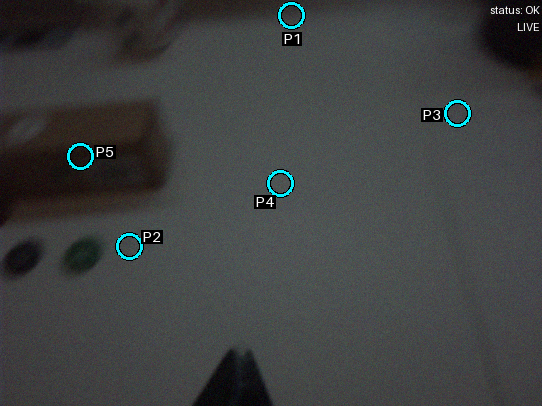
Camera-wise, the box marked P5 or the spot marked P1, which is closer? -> The box marked P5
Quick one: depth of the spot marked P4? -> 41.3 cm
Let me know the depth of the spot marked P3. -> 45.1 cm
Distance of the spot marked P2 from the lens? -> 38.2 cm
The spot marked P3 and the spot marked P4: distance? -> 22.6 cm
